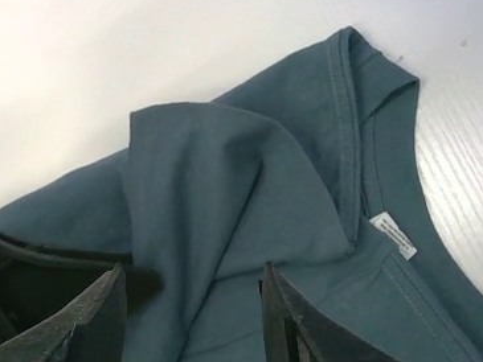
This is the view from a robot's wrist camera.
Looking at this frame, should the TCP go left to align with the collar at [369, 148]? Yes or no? No.
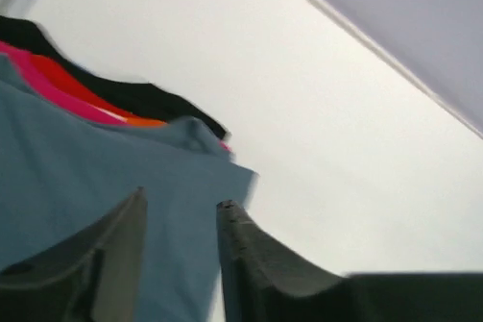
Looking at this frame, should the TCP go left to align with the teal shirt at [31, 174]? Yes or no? Yes.
